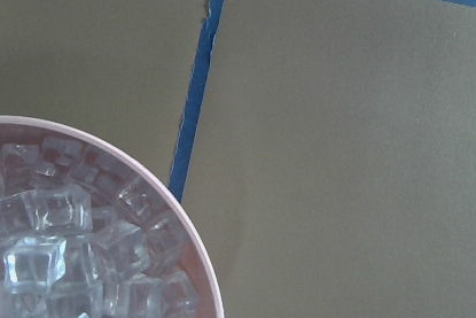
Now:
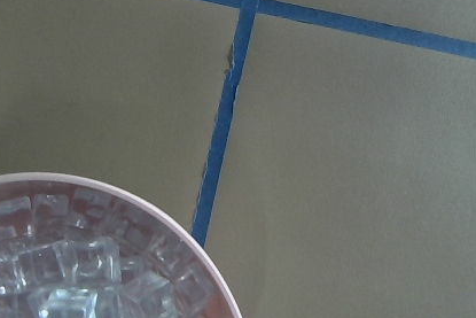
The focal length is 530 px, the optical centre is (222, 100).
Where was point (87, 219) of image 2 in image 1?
[57, 168]
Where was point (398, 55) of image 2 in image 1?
[380, 1]
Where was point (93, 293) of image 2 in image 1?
[61, 240]
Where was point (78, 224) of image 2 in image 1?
[48, 173]
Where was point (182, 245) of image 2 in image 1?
[153, 192]
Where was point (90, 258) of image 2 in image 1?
[59, 207]
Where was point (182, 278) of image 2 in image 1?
[156, 227]
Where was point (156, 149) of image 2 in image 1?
[132, 101]
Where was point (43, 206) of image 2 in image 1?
[12, 155]
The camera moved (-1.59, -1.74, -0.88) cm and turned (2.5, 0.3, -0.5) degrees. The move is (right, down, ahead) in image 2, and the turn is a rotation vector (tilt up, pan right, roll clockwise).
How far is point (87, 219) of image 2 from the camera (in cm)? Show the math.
Match in image 1: (57, 168)
Lens distortion: small
Corrected for the turn = (57, 168) rotated by (-2.5, -0.3, 0.5) degrees = (52, 190)
Disparity in x = 52 - 87 = -35 px
Pixels from centre = 52 - 222 = -170 px
Depth = (focal length * move right - pixels from centre * move ahead) / disparity = (530 * (-1.59) - (-170) * (-0.88)) / (-35) = (-842.7 - 149.6) / (-35) = -992.3 / (-35) = 28.4 cm
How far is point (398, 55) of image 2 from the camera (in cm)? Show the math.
Match in image 1: (380, 1)
Lens distortion: small
Corrected for the turn = (380, 1) rotated by (-2.5, -0.3, 0.5) degrees = (377, 26)
Disparity in y = 26 - 55 = -29 px
Pixels from centre = 26 - 100 = -74 px
Depth = (focal length * move down - pixels from centre * move ahead) / disparity = (530 * (-1.74) - (-74) * (-0.88)) / (-29) = (-922.2 - 65.12) / (-29) = -987.32 / (-29) = 34.0 cm
